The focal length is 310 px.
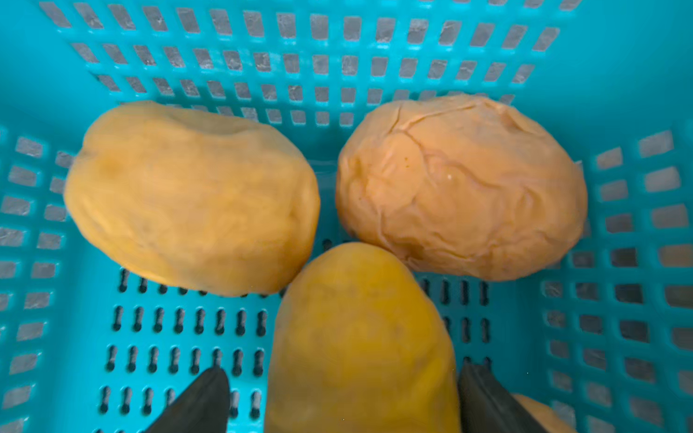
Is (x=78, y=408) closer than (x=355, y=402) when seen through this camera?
No

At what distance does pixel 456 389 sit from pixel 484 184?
0.182 ft

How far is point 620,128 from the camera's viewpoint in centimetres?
10.2

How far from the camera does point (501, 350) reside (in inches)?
5.42

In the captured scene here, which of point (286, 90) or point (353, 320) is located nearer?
point (353, 320)

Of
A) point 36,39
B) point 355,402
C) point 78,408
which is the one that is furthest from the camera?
point 78,408

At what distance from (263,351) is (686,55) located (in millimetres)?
168

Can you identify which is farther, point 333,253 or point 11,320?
point 11,320

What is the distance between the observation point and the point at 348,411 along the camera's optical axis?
75 mm

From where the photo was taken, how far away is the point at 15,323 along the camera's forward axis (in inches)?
4.50

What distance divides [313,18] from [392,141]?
0.045m

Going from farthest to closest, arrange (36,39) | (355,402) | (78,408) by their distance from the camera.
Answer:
1. (78,408)
2. (36,39)
3. (355,402)

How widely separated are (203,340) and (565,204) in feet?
0.481

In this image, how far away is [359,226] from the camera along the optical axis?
10.9 centimetres

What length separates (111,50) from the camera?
10.9 centimetres

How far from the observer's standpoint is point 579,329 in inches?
4.59

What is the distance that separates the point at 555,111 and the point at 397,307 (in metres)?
0.093

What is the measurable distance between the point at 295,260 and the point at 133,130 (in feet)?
0.198

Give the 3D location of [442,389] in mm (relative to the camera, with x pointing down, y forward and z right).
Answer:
(41, 82, 25)

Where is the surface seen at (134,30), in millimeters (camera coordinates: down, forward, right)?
(-57, 99, -70)

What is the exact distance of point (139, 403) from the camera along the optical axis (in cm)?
13.1

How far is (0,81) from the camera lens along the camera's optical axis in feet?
0.344

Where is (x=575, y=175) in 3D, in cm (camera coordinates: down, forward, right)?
(-1.3, 10.5, 7.7)
